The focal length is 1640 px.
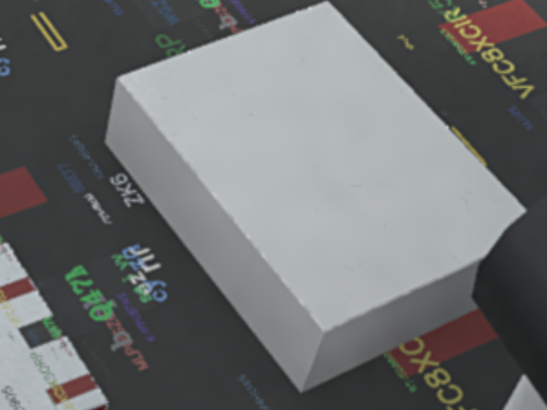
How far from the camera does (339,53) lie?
83.0 cm

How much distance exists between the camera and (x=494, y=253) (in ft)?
1.92

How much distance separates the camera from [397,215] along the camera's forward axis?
2.518ft

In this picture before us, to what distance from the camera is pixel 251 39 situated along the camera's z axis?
82.5 centimetres

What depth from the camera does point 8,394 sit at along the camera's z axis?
2.203ft

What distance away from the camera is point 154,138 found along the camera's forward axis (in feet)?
2.56

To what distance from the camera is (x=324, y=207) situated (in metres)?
0.76
